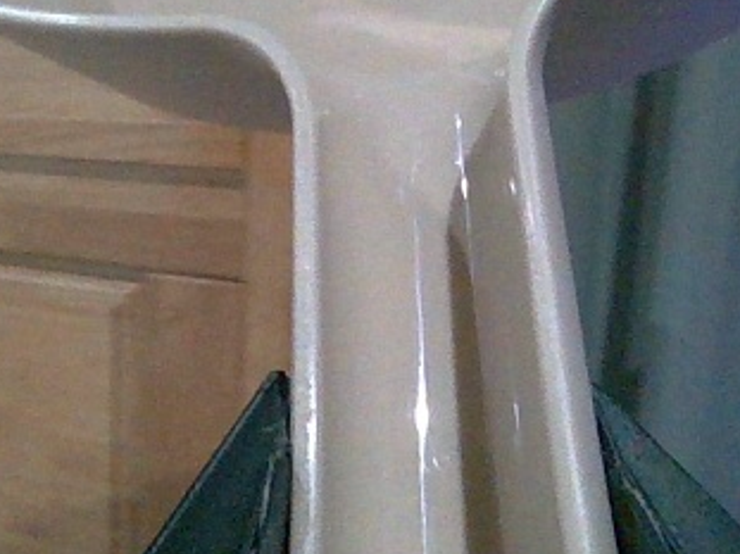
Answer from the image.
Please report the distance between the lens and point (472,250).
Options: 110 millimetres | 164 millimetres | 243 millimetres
110 millimetres
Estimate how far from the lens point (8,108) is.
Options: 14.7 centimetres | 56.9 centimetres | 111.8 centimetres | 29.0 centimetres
56.9 centimetres
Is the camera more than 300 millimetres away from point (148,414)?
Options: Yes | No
Yes
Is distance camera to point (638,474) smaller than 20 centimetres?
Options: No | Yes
Yes
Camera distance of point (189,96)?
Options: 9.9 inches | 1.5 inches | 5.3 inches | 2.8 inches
5.3 inches
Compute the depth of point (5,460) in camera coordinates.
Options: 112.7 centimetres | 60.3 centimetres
60.3 centimetres
